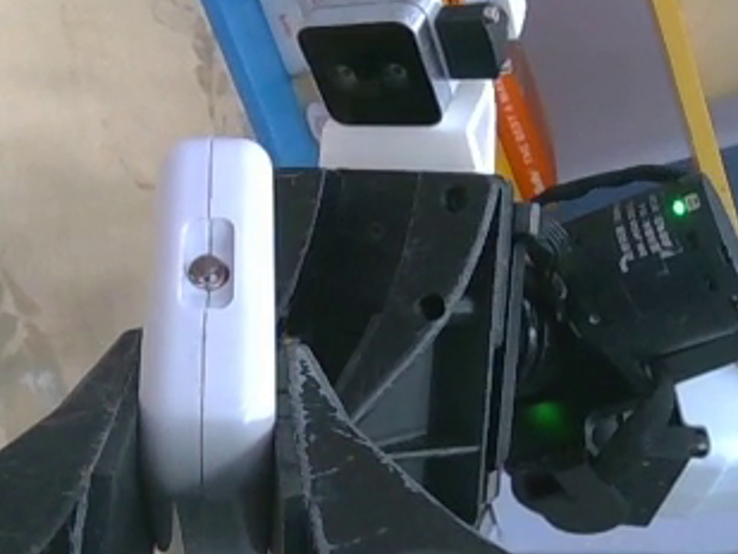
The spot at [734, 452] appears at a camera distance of 40 cm.
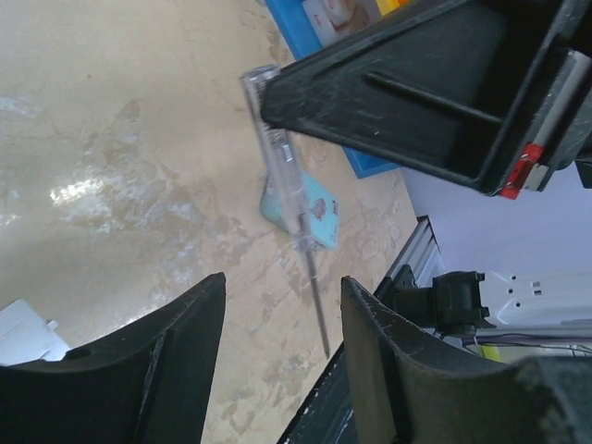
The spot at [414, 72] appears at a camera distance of 12 cm.
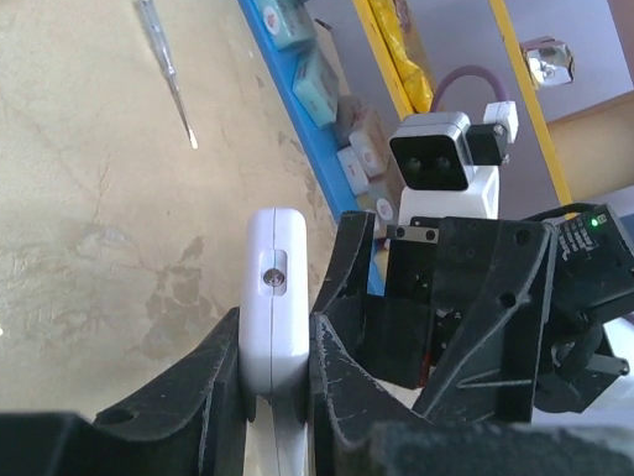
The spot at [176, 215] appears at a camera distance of 38 cm.
